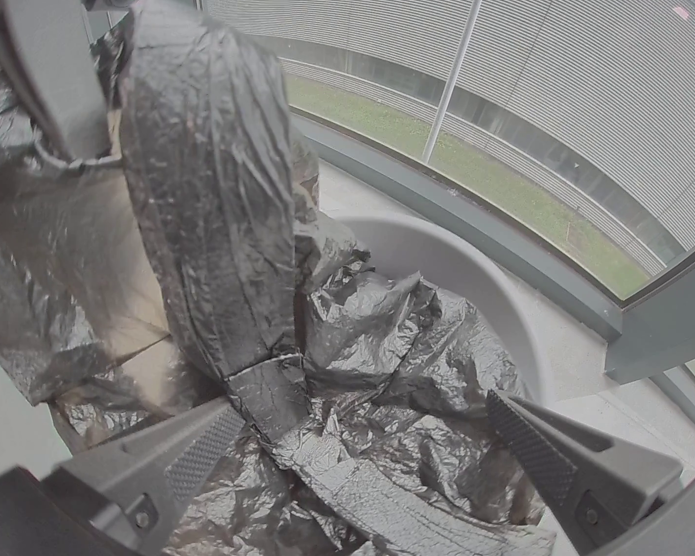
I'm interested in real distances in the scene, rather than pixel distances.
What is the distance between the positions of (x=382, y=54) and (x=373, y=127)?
0.526ft

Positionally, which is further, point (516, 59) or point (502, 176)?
point (502, 176)

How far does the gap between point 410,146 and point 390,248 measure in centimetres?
40.8

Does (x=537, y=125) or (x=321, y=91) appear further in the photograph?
(x=321, y=91)

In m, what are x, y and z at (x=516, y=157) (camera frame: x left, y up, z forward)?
(-0.304, 0.216, 0.370)

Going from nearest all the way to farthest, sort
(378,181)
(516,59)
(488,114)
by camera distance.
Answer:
(516,59)
(488,114)
(378,181)

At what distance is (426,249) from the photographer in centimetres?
18.4

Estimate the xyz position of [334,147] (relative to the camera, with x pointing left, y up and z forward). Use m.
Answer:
(0.033, 0.291, 0.523)

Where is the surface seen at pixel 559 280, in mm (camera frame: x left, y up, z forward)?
(-401, -9, 386)

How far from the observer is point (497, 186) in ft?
1.418

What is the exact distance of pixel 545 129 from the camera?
0.996ft

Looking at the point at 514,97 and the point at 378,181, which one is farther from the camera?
the point at 378,181

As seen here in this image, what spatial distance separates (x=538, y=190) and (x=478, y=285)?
376 millimetres

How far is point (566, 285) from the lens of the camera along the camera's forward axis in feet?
1.254

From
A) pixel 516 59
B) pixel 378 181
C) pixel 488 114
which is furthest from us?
pixel 378 181

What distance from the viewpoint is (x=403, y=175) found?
0.489m

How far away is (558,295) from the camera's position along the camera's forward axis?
0.396 m

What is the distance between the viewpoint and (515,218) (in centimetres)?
44.4

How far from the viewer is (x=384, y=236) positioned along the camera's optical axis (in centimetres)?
18.6

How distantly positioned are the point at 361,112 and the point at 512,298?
1.712 ft

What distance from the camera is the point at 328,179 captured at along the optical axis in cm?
53.2

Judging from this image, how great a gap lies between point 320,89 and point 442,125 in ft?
1.002

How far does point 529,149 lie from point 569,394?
0.440m
